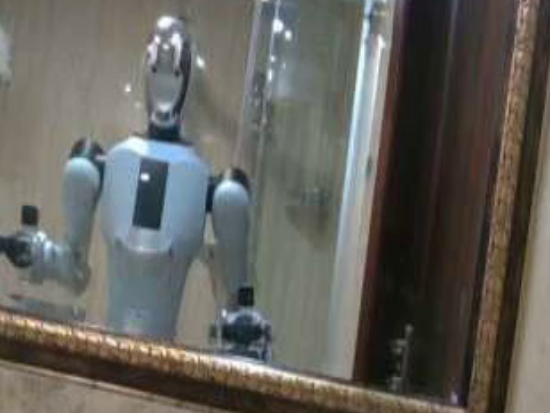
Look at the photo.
Range to the spot at pixel 204,215? Answer: 1.50 metres
Let me know the depth of the spot at pixel 79,77. Answer: 2.88 metres
Depth estimate for the spot at pixel 502,349, please. Answer: 0.70 metres
